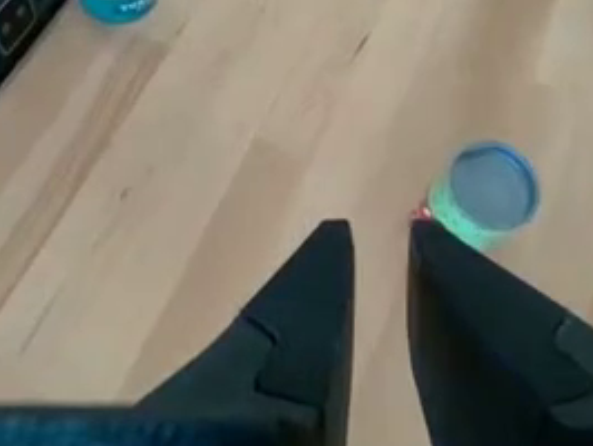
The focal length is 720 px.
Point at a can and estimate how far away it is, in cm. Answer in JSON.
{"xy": [482, 204], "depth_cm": 47.3}
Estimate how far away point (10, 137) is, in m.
0.529
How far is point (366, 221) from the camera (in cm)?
54.0
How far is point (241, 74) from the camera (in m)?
0.583
